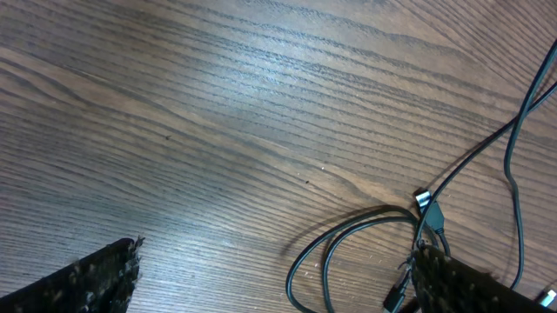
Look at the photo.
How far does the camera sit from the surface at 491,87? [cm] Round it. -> 24 cm or so.
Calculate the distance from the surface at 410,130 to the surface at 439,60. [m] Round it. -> Looks like 0.06 m.
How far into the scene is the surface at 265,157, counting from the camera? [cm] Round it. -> Its depth is about 20 cm.
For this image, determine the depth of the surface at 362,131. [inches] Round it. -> Maybe 8 in.
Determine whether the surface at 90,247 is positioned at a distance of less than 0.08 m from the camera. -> Nope
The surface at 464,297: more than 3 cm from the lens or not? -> Yep
